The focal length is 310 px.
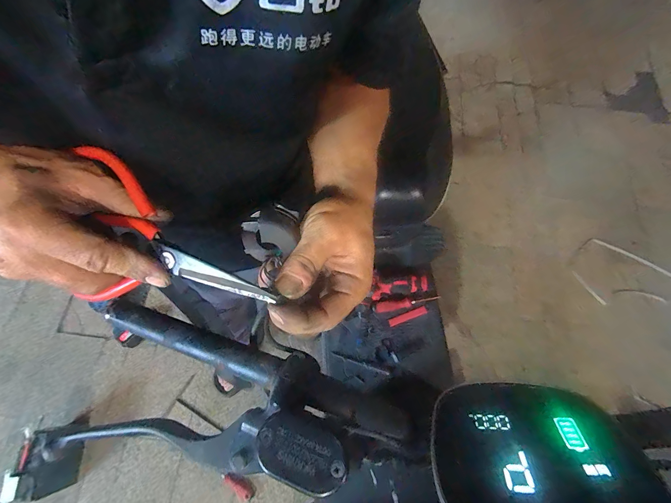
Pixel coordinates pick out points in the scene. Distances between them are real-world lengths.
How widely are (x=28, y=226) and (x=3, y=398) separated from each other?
1370 millimetres

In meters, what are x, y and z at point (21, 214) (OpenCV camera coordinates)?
(-0.175, -0.021, 0.173)

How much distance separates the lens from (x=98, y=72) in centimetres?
16.8

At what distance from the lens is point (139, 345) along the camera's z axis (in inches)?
44.52

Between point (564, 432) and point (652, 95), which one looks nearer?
point (564, 432)

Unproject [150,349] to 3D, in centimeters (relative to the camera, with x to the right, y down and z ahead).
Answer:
(-67.3, 35.8, 113.2)

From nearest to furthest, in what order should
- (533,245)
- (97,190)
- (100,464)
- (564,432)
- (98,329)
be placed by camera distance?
1. (97,190)
2. (564,432)
3. (100,464)
4. (98,329)
5. (533,245)

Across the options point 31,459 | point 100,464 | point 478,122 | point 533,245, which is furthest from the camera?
point 478,122

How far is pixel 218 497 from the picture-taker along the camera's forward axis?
97.0 cm

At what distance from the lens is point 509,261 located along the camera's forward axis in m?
1.303

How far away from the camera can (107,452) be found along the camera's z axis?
0.984 m

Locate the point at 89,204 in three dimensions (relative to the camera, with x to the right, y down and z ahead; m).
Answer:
(-0.167, -0.032, 0.211)

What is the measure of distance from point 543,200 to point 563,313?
512mm

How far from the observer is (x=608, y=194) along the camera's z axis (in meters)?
1.492

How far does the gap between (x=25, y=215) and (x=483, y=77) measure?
78.14 inches

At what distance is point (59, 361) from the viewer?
1.114m

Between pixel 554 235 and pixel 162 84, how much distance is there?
5.064 feet

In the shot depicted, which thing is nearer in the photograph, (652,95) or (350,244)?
(350,244)

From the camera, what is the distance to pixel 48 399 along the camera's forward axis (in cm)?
103.6

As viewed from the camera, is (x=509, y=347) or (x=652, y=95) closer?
(x=509, y=347)

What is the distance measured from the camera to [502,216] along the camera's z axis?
1.385 meters

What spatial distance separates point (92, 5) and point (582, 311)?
1.589 m

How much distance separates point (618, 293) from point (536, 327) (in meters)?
0.384
